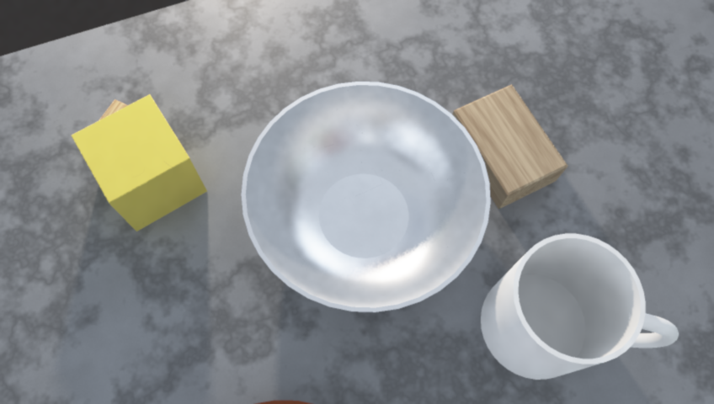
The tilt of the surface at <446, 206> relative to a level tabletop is 45 deg.
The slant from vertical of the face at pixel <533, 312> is 90 deg.
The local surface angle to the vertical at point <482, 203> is 15 deg.
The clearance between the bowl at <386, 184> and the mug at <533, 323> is 2.5cm.
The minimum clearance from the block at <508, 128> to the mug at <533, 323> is 5.3cm.
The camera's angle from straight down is 21 deg.
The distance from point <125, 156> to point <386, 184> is 19.7cm.
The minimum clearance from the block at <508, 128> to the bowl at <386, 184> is 2.0cm.
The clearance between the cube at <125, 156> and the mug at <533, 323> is 23.3cm.
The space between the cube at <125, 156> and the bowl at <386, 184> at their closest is 3.9cm.
